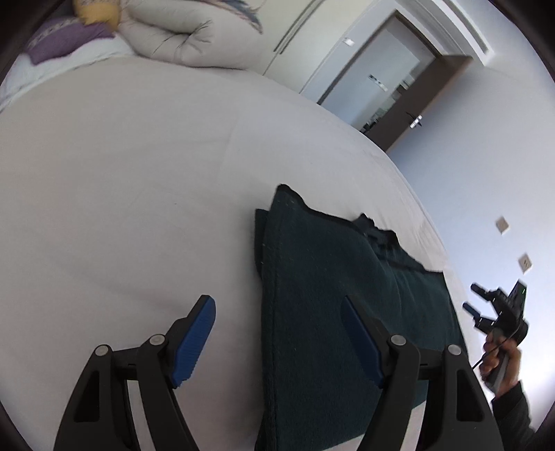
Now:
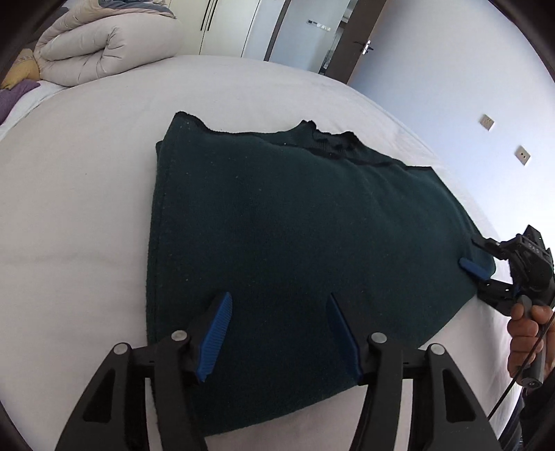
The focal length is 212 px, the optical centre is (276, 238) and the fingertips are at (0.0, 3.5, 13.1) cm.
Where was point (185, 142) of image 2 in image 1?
[290, 222]
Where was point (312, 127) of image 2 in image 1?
[369, 223]
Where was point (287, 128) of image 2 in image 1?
[351, 217]
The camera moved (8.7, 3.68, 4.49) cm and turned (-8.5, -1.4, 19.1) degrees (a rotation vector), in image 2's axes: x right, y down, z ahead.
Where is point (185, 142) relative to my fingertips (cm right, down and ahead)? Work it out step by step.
In image 1: (290, 222)
Lens distortion: too large to triangulate
Estimated depth ≈ 16.6 cm
Right of the camera ≈ -8.3 cm
Down from the camera ≈ -8.8 cm
From the fingertips = (right, down, depth) − fingertips = (-8.3, -8.8, 16.6) − (0.0, 3.5, 13.1) = (-8.3, -12.3, 3.5) cm
Between the fingers? no
